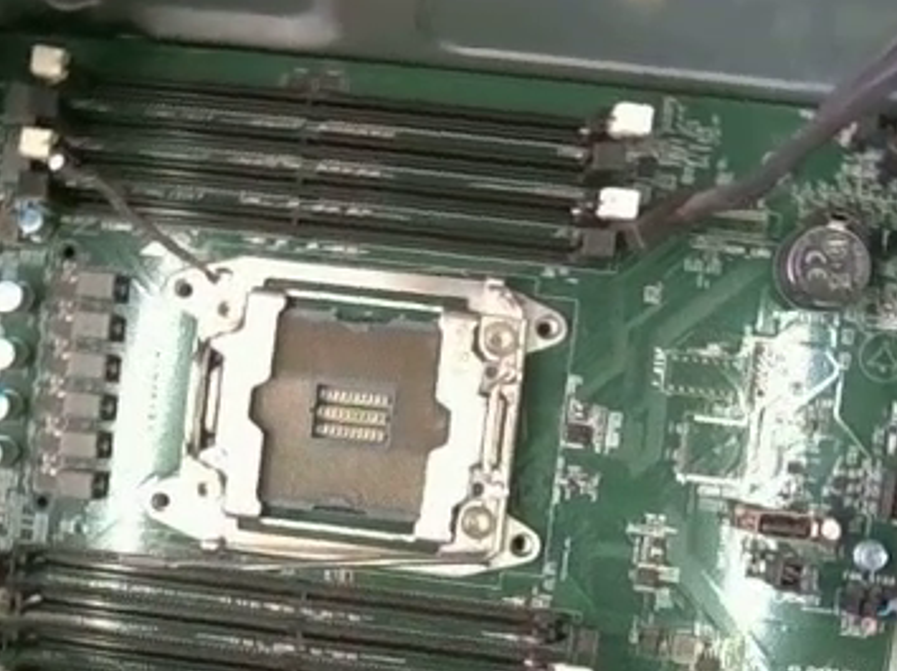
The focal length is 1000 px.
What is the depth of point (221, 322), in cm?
25.7
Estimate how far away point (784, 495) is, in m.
0.254
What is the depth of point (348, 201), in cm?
25.8
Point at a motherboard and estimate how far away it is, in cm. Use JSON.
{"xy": [272, 406], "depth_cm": 25.8}
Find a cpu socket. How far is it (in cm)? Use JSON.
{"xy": [350, 421], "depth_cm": 25.8}
